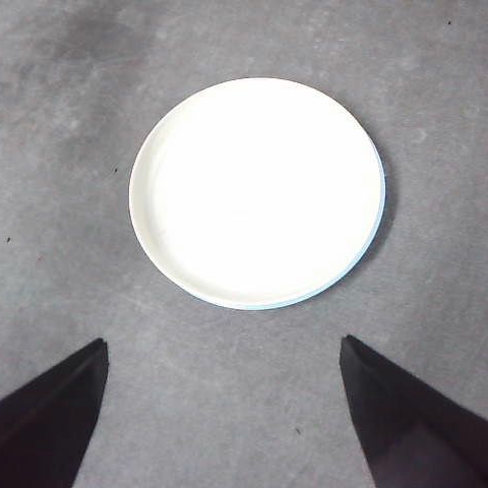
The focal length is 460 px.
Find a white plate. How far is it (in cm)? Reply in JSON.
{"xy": [256, 187], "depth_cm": 39.7}
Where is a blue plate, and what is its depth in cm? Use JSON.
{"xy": [376, 215], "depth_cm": 34.5}
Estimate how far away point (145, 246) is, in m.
0.377
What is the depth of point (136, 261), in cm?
40.2
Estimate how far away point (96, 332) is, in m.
0.385
